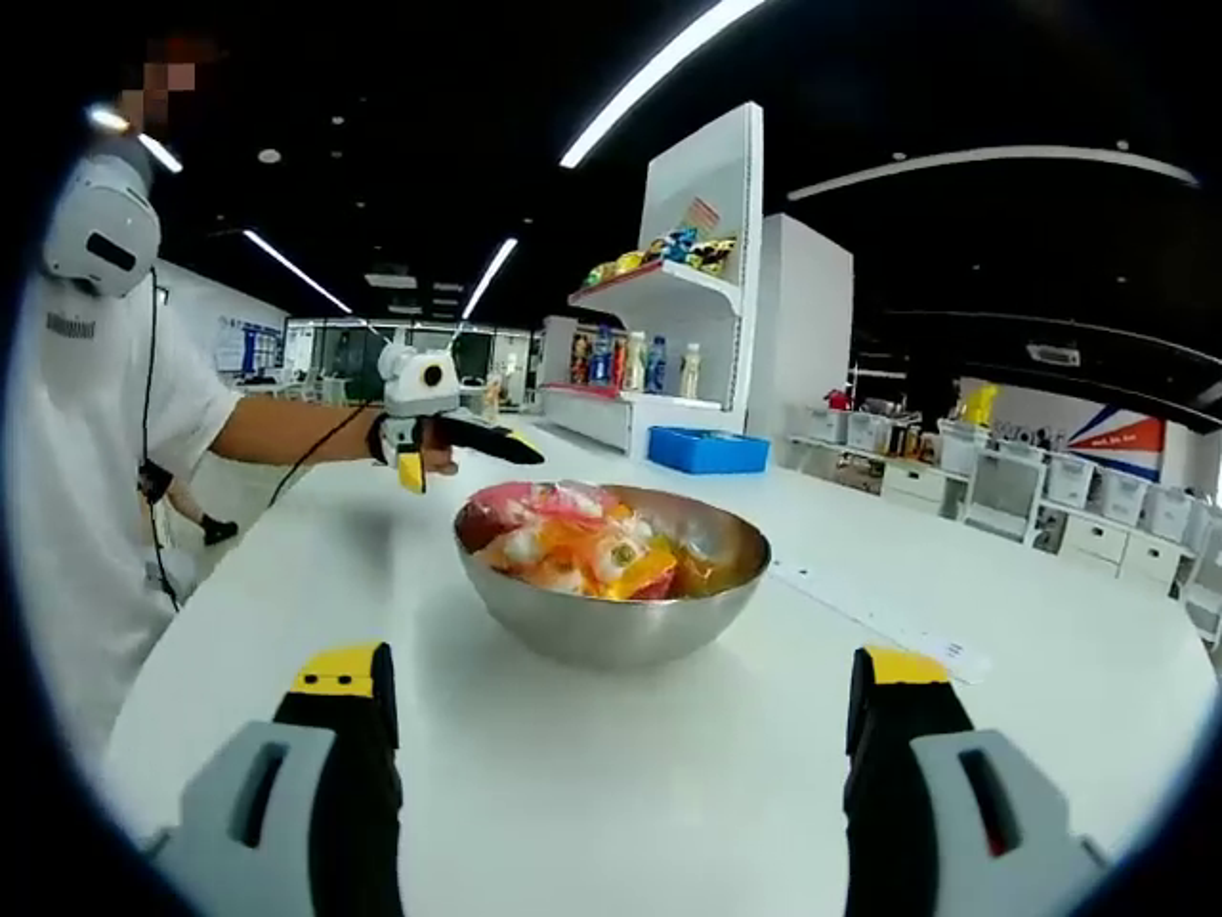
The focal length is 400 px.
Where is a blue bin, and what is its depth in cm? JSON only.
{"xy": [676, 447], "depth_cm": 94.8}
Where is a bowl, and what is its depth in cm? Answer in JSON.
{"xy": [583, 631], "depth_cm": 16.8}
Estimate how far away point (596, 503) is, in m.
0.25
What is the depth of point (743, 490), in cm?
81.5
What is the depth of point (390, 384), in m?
0.36
